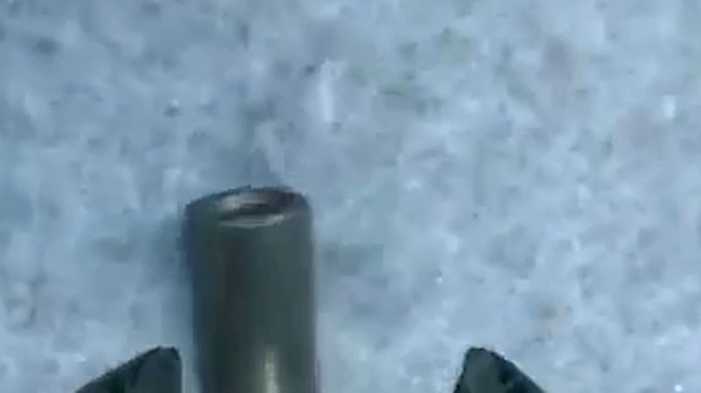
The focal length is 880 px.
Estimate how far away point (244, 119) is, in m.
0.13
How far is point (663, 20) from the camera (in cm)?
12.7
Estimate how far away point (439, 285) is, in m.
0.14
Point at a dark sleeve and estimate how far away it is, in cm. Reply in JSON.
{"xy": [252, 318], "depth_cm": 12.6}
